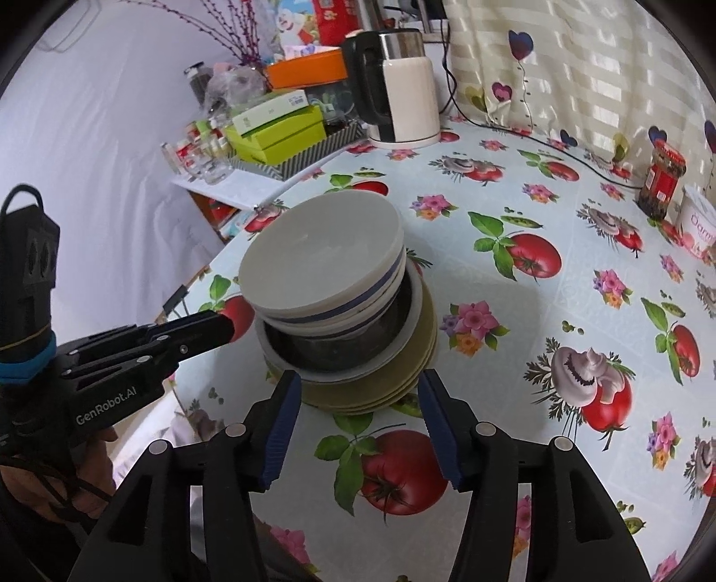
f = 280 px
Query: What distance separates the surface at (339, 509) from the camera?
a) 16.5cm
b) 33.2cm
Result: a
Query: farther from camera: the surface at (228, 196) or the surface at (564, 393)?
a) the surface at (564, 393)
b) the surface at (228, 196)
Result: b
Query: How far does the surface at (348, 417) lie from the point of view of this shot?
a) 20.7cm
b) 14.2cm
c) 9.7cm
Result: a
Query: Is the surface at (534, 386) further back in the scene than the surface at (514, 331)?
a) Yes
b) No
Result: b
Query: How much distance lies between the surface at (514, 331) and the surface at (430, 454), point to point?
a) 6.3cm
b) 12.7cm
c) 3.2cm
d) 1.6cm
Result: b
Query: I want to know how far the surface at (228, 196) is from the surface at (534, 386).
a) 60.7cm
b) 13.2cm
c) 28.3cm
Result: a
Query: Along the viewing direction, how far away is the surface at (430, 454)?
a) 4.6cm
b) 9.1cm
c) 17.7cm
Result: c
